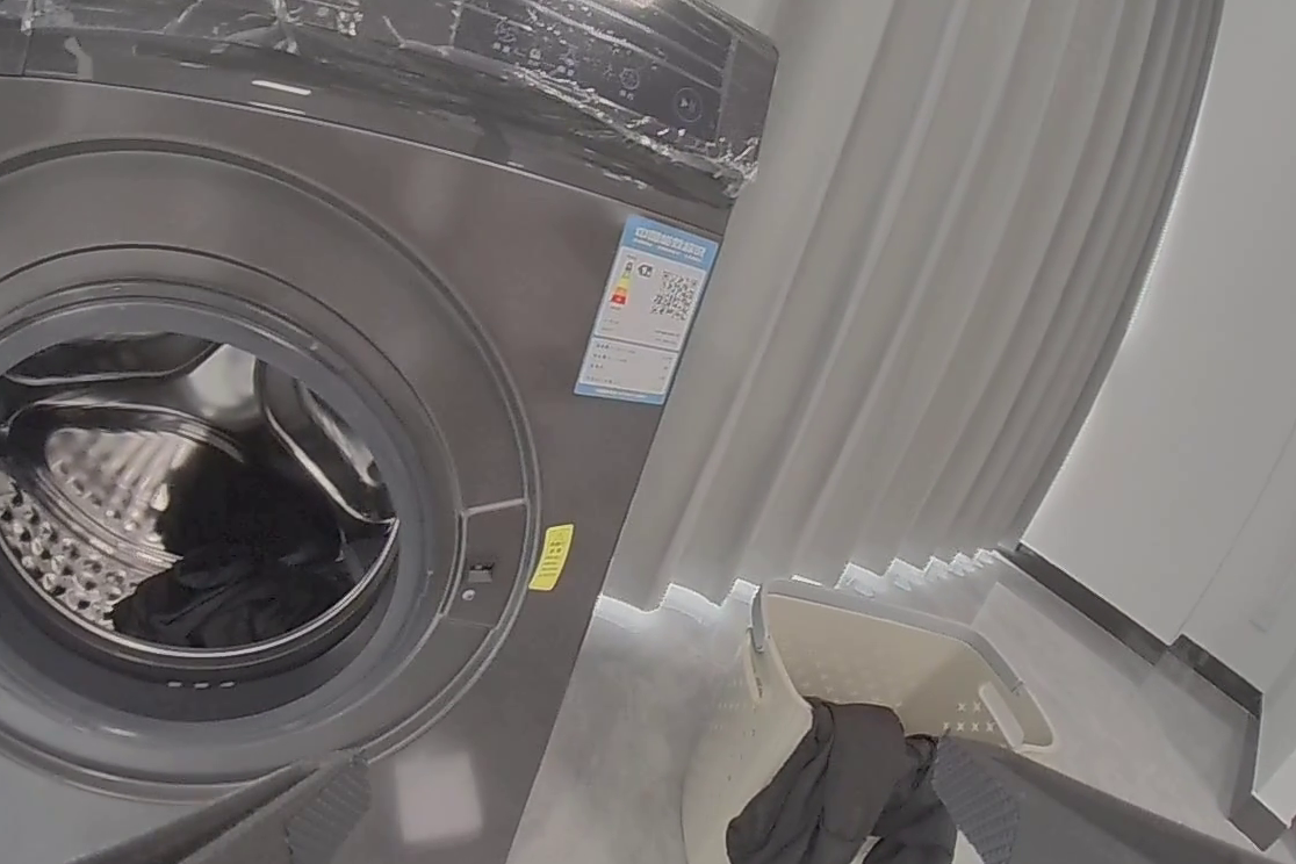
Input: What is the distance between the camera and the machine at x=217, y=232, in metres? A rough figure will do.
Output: 0.24 m
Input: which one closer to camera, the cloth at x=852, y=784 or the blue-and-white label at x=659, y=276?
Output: the blue-and-white label
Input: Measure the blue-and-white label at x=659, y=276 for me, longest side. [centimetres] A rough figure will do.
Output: 11 cm
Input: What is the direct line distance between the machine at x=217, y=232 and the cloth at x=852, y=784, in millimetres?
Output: 630 mm
